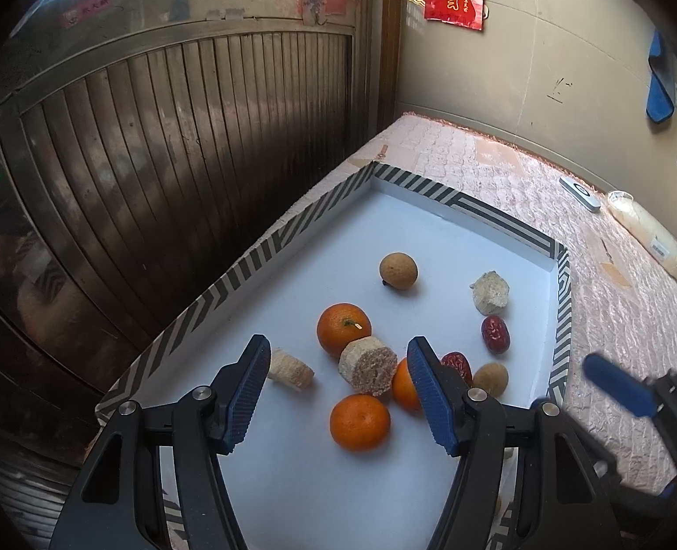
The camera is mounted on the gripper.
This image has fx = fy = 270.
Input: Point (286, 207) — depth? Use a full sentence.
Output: The distance from the camera to point (286, 207) is 48 cm.
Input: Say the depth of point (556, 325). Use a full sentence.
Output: Seen from the camera, point (556, 325) lies at a depth of 16 cm.
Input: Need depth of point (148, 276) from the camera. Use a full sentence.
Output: The distance from the camera to point (148, 276) is 25 cm.
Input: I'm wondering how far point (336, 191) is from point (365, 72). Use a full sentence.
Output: A string stretched from point (365, 72) to point (336, 191) would measure 54 cm.
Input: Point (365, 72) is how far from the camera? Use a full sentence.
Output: Point (365, 72) appears at a camera distance of 54 cm.
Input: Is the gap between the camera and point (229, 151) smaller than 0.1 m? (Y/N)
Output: N.
